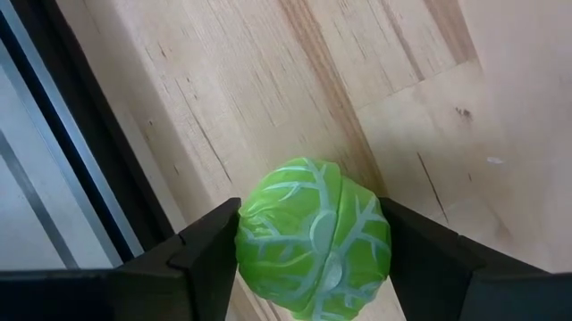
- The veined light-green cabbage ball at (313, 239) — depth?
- Around 8.1 centimeters.
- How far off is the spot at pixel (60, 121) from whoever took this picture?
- Around 11.9 centimeters.
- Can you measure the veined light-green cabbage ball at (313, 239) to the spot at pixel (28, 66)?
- Around 13.3 centimeters.
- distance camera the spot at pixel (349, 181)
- Around 9.3 centimeters.
